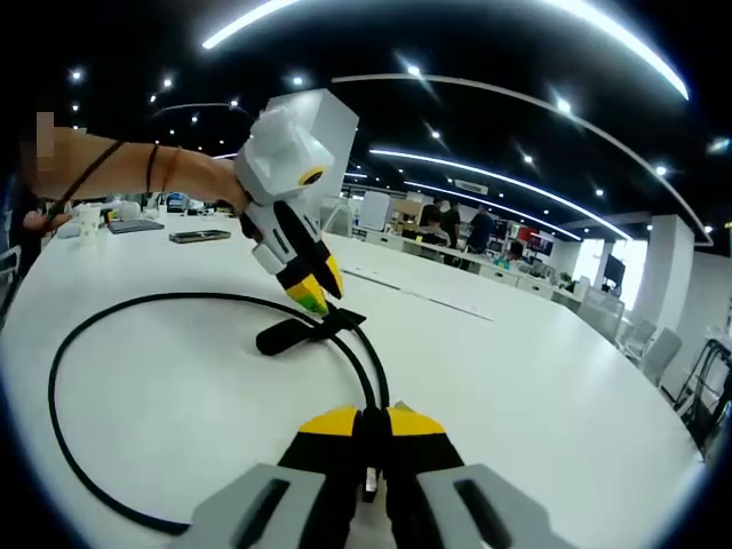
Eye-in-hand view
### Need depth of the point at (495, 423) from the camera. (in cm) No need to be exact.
14

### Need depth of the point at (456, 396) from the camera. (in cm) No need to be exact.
16

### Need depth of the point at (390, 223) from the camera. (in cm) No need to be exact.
262

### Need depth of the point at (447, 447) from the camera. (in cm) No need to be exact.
7

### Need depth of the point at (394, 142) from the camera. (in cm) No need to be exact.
411

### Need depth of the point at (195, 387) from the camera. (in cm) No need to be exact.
11

